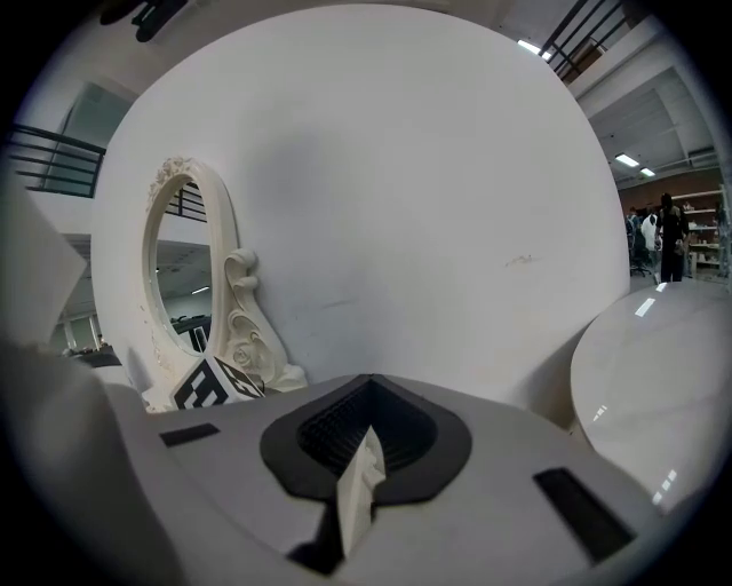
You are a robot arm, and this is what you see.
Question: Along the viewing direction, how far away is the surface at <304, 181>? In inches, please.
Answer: 13.0 inches.

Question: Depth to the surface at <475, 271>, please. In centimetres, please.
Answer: 34.0 centimetres.

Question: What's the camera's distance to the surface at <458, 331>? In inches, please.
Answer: 14.0 inches.

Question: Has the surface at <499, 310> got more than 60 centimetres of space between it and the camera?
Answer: No.

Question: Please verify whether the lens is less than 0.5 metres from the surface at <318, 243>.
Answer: Yes.

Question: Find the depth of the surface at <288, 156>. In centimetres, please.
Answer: 31.9 centimetres.

